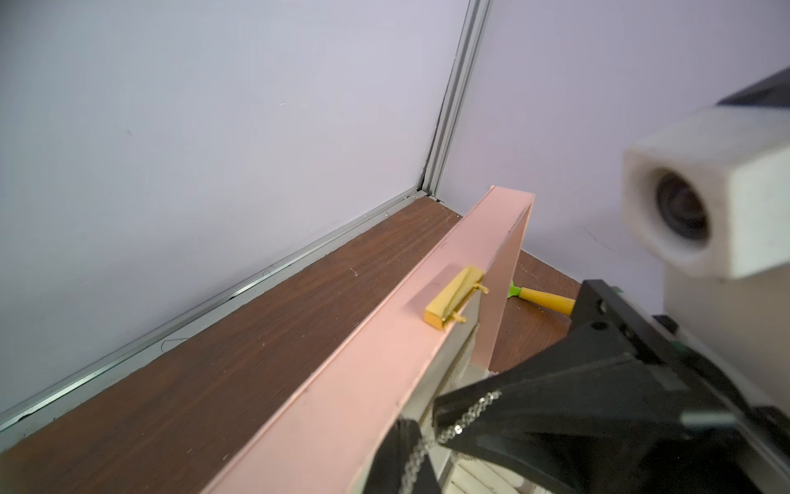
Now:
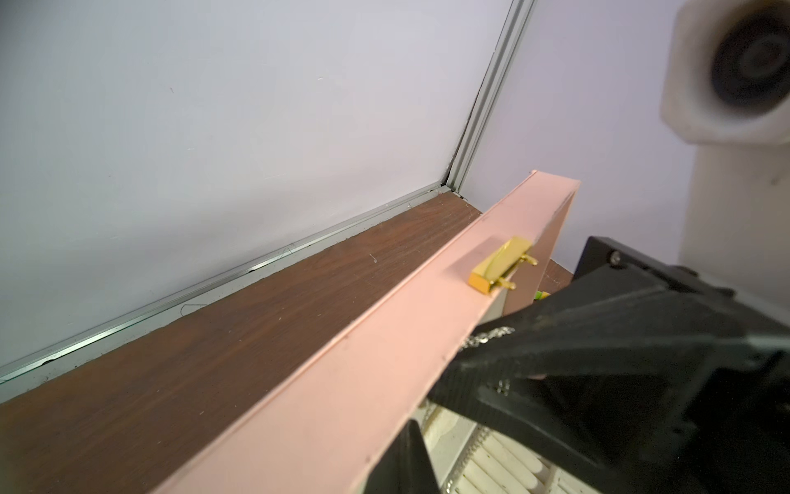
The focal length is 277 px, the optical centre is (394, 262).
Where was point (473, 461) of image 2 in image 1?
[463, 469]
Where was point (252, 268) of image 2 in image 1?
[233, 294]
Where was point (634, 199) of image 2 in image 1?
[599, 190]
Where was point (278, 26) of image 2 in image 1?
[234, 58]
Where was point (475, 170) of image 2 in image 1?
[448, 173]
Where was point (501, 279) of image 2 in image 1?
[454, 313]
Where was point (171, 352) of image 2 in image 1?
[154, 391]
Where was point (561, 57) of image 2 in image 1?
[519, 59]
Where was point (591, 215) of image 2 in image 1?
[561, 208]
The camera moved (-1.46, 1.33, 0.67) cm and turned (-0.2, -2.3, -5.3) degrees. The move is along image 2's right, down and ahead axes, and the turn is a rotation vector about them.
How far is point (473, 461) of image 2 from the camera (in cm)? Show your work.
In image 1: (463, 469)
Lens distortion: small, but non-square pixels can throw off triangulation
Estimated depth ~ 22.0 cm
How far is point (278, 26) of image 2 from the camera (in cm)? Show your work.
In image 1: (234, 58)
Lens distortion: small, but non-square pixels can throw off triangulation
Estimated depth ~ 26.0 cm
